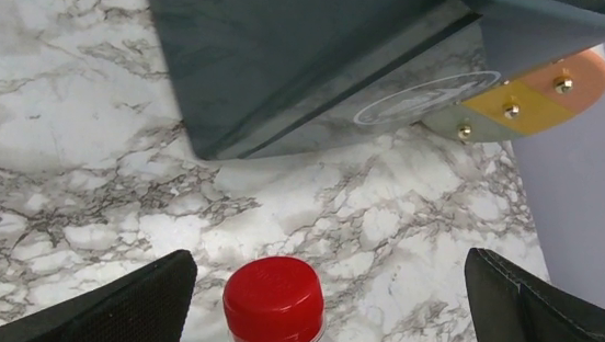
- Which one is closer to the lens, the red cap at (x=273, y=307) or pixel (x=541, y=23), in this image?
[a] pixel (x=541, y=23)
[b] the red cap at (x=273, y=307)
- b
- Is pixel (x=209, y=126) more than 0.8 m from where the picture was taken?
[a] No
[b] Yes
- a
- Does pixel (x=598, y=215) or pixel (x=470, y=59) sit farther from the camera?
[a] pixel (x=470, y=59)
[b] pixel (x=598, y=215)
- b
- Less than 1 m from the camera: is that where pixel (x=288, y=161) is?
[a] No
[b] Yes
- b
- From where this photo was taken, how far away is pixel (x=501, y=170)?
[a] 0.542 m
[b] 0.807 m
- b
